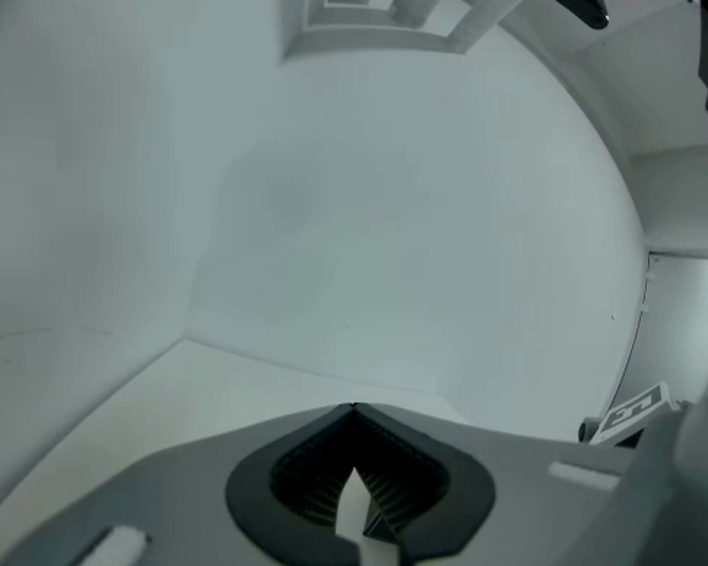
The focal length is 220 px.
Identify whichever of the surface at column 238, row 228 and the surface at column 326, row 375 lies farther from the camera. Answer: the surface at column 326, row 375
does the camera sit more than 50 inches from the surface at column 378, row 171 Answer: no
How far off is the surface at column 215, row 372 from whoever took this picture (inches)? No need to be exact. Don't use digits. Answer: sixteen inches
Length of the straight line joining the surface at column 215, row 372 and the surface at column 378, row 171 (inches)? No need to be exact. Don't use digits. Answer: twenty-five inches
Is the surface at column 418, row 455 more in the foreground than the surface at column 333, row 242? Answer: yes
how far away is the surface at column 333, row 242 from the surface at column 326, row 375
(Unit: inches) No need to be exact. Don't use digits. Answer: fourteen inches
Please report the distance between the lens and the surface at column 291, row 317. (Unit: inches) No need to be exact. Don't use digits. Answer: twenty-one inches
